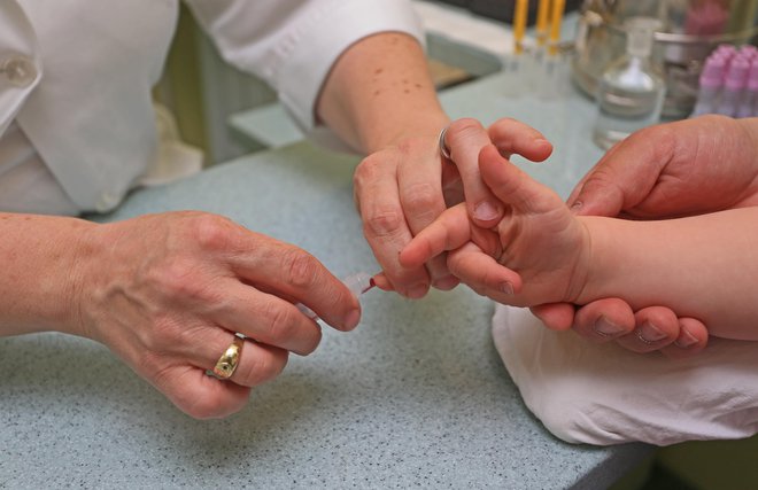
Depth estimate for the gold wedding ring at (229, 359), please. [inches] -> 17.4 inches.
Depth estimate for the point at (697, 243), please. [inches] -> 18.4 inches.
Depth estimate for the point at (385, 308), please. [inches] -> 21.2 inches.
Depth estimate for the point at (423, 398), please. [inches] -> 18.9 inches.
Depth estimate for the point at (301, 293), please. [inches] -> 17.8 inches.
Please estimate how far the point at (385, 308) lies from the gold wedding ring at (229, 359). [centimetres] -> 11.6 centimetres.
